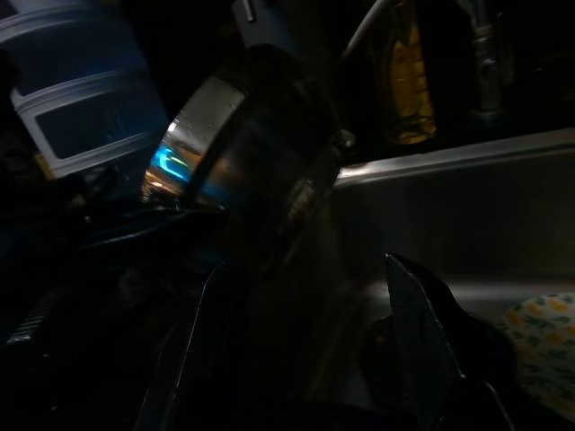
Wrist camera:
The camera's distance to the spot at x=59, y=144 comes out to 59 cm.
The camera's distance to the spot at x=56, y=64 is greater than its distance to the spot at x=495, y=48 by 15 cm.
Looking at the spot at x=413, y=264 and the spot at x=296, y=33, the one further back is the spot at x=296, y=33.
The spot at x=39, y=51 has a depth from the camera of 55 cm.
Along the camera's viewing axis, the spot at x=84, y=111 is 58 cm out.
